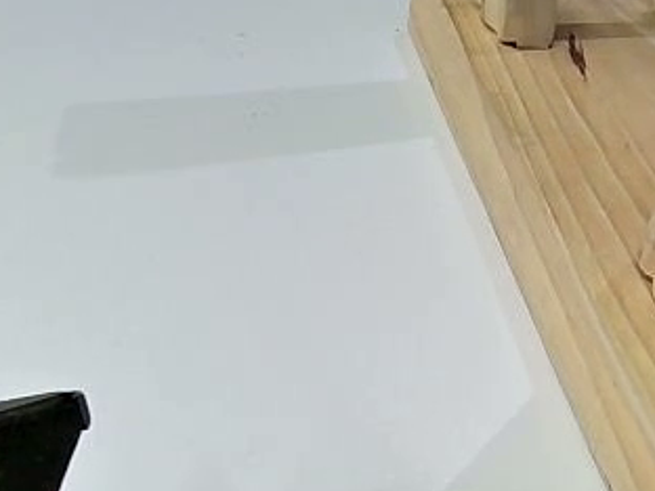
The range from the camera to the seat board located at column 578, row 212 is 159 millimeters.
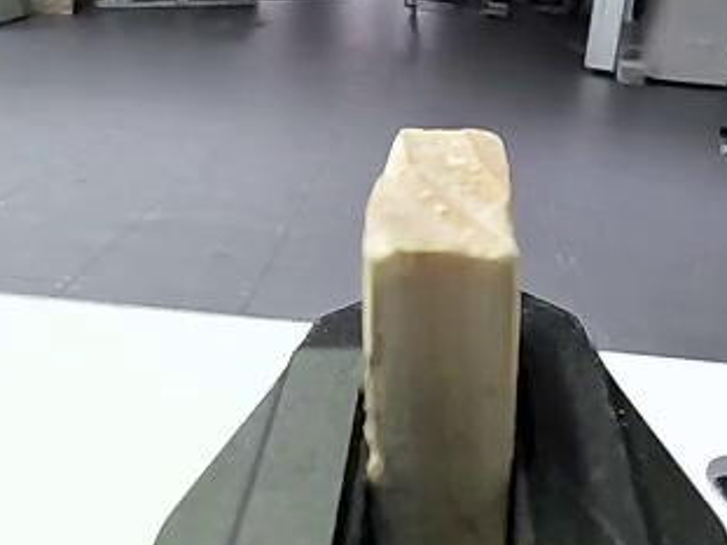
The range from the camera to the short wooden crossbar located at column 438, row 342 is 61 millimeters.
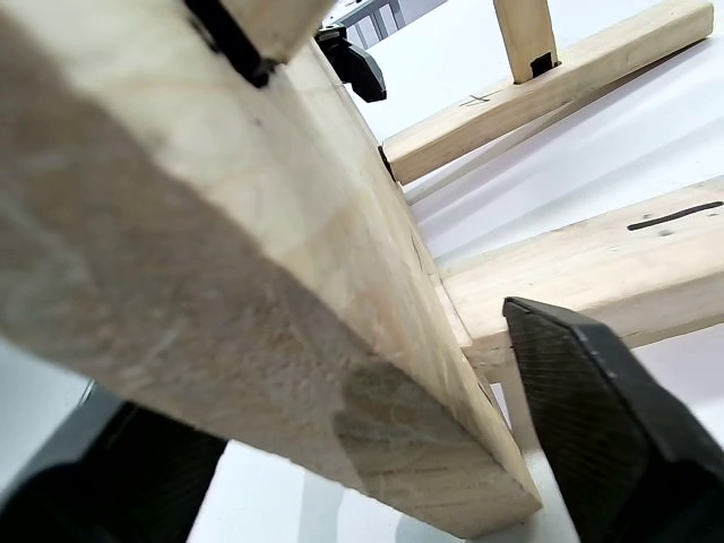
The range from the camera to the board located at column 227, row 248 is 37 millimeters.
